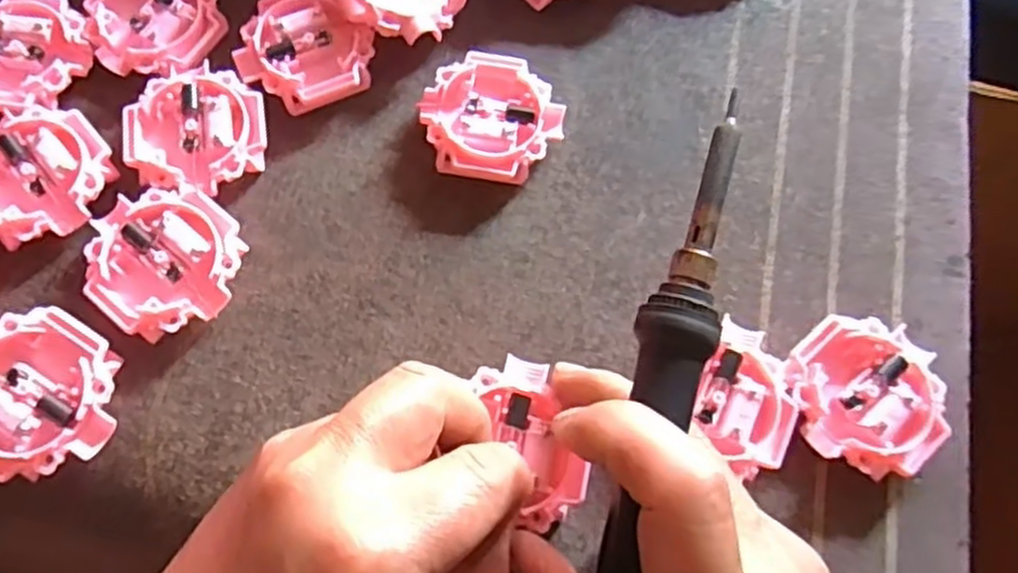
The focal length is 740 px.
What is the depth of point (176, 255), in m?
0.262
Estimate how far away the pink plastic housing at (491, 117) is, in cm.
29.9
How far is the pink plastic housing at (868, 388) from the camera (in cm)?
26.5
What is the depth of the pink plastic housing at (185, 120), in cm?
29.0
